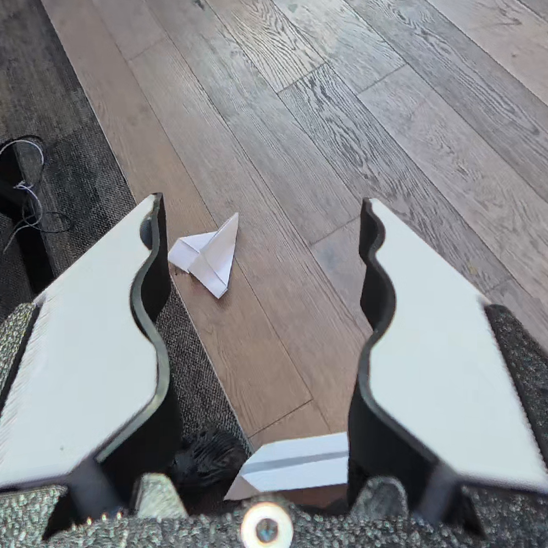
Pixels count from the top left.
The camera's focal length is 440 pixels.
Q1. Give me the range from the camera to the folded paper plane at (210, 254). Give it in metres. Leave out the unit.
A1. 1.099

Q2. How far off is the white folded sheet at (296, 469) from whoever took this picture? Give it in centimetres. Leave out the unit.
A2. 90.5

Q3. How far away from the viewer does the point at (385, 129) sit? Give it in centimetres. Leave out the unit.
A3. 112.4

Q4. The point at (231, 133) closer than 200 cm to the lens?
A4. Yep.

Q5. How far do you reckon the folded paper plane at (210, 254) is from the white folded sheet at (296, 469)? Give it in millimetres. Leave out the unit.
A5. 518

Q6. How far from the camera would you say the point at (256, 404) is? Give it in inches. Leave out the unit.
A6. 39.1

